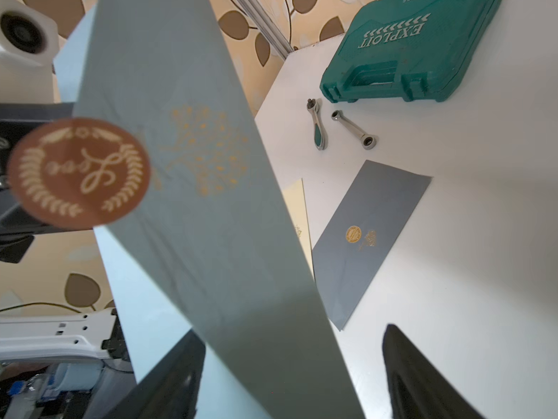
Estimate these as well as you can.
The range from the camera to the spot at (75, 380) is 38.2 centimeters.
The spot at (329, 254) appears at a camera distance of 36.0 centimeters.
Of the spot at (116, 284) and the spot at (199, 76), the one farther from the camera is the spot at (116, 284).
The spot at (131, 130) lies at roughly 7.6 centimeters from the camera.
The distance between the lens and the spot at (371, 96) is 39.5 centimeters.
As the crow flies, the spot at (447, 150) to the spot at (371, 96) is 15.8 centimeters.
